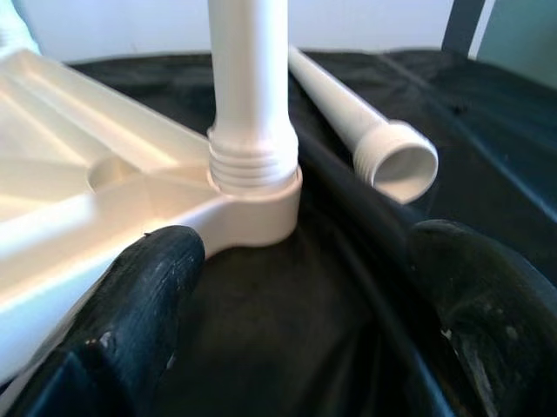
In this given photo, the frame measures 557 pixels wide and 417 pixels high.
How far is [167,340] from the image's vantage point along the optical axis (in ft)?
0.235

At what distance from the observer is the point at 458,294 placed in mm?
77

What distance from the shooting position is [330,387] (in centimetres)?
11.6

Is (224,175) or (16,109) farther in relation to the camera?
(16,109)

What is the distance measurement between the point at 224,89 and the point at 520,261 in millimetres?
128

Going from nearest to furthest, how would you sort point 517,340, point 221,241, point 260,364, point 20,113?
point 517,340, point 260,364, point 221,241, point 20,113

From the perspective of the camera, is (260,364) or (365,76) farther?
(365,76)

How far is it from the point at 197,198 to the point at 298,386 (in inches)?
3.93

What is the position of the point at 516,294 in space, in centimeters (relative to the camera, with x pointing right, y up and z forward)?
(4.3, -1.7, 6.3)

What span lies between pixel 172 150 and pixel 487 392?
8.44 inches

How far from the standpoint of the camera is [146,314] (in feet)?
0.209

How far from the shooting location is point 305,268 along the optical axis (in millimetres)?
167

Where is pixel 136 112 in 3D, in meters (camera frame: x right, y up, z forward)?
(-0.110, 0.071, 0.272)

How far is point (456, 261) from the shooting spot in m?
0.078

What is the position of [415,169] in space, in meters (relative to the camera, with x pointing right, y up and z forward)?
(0.082, 0.020, 0.208)

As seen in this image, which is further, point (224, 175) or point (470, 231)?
point (224, 175)

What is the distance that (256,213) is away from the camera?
0.170 meters

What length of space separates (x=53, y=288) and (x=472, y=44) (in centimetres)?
80.1

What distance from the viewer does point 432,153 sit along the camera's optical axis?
0.197m

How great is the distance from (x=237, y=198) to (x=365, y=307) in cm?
7.6

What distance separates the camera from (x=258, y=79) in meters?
0.149

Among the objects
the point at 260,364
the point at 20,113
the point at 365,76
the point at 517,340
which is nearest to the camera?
the point at 517,340

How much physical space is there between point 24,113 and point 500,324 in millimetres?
388
